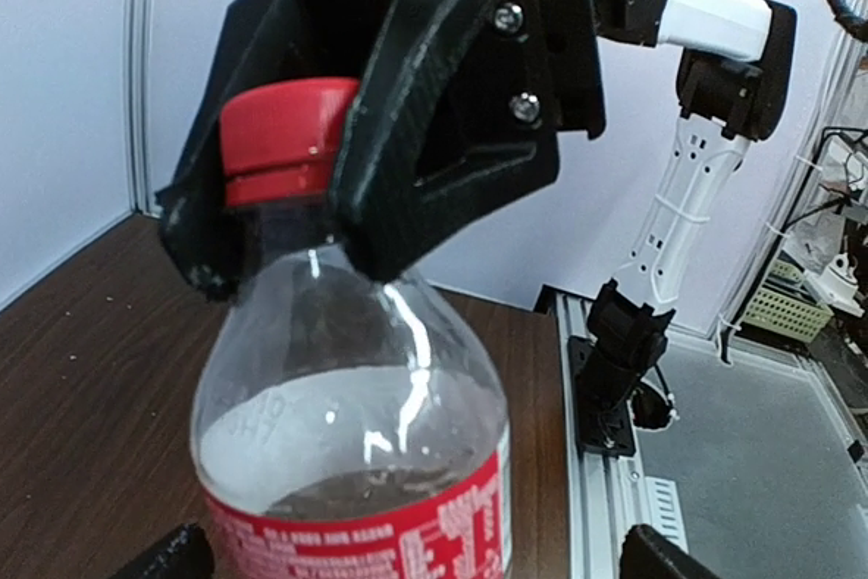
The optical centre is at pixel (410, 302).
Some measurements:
Q: How far is the bottle from the closed-fingertip point along each camera axis (x right, y down, z forward)? Report x, y, z in centimetres, measured from the fingertips.
A: (-1.0, -3.7, -2.6)
Q: Starting at the gripper's fingertips, how far do you go along each camera axis (x right, y down, z forward) to get to the red label? Answer in centimetres as x, y, z.
A: (-0.2, -1.2, -2.6)
